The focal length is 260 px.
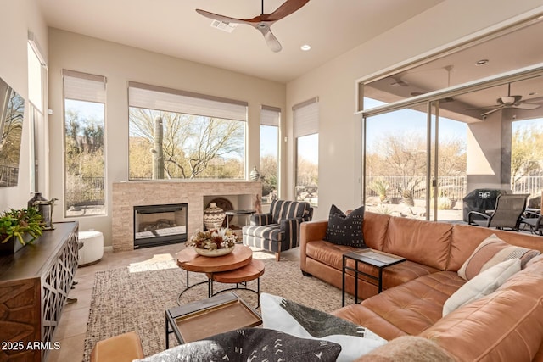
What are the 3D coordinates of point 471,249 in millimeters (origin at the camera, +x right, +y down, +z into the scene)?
(1699, 584, 2250)

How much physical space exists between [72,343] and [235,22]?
11.2 feet

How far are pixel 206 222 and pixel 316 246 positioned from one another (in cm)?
288

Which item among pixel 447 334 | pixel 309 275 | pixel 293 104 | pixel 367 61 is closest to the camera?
pixel 447 334

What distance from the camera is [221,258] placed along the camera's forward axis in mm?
2514

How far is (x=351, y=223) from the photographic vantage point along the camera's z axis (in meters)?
3.10

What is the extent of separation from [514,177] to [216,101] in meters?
4.90

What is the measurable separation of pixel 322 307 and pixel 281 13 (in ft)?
9.93

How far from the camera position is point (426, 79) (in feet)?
12.3

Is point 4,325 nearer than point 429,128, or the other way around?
point 4,325

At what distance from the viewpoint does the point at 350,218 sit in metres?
3.12

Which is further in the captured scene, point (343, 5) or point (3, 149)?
point (343, 5)

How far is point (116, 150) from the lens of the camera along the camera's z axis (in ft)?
14.8

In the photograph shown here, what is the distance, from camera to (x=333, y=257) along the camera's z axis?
2.85 m

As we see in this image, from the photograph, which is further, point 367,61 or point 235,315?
point 367,61

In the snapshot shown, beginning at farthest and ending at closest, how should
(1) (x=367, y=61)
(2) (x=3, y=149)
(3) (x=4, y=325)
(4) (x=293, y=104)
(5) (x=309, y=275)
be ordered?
1. (4) (x=293, y=104)
2. (1) (x=367, y=61)
3. (5) (x=309, y=275)
4. (2) (x=3, y=149)
5. (3) (x=4, y=325)

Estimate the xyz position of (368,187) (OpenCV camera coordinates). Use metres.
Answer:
(1.73, 0.12, 4.73)

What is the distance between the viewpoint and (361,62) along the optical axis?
456 centimetres

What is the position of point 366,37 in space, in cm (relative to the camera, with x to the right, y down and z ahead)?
(155, -233, 430)

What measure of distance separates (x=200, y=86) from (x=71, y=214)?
3191 mm

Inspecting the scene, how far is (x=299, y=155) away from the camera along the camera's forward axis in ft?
20.3

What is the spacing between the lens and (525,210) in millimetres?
2938

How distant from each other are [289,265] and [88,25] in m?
4.62
